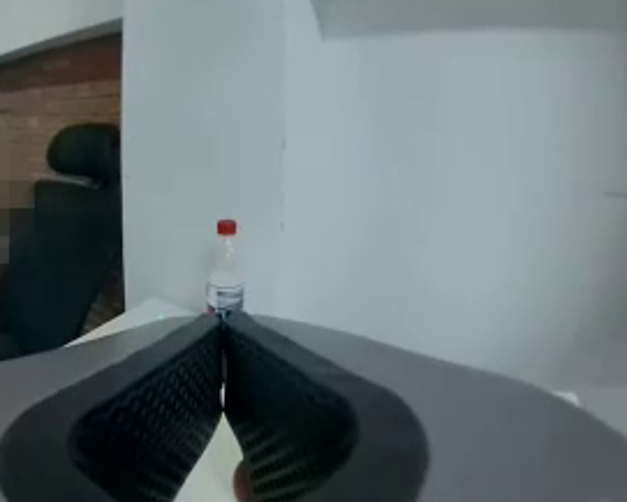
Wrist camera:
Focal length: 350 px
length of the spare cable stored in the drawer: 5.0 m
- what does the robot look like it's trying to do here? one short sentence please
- it seems to be lining up its gripper with a bottle, maybe to pick it up.
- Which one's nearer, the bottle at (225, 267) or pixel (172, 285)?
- The bottle at (225, 267)
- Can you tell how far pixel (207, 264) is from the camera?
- 26.0 in
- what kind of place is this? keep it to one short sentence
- it's an indoor spot with plain pale walls, plus a dark chair and a brick wall off to the left.
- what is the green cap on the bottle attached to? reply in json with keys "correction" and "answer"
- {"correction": "the cap is red, not green", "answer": "it's on top of a clear bottle with a label"}
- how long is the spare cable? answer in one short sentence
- the spare cable is 5.0 m long.
